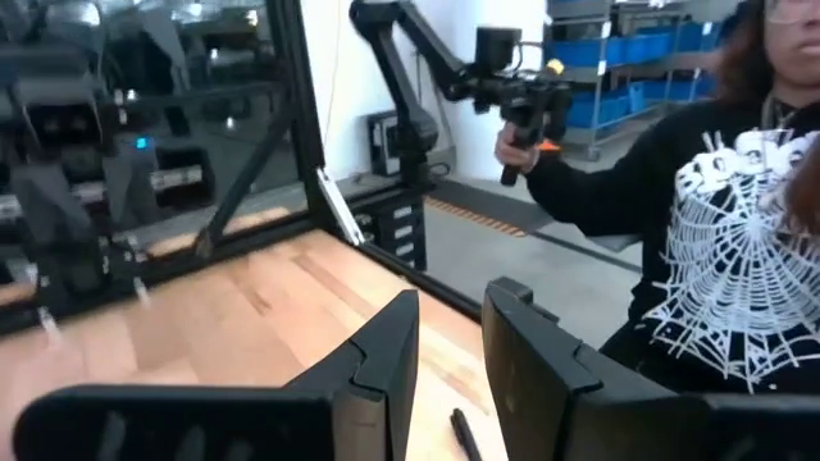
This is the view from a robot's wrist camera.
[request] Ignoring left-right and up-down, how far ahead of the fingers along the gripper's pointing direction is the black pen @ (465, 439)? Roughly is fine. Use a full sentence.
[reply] The approach-axis offset between the TCP and the black pen @ (465, 439) is 7 inches.
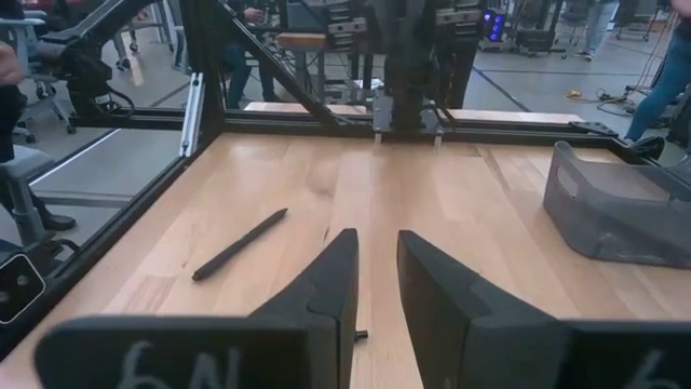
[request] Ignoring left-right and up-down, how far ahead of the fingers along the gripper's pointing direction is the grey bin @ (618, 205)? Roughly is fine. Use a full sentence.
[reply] The approach-axis offset between the TCP and the grey bin @ (618, 205) is 9 inches.
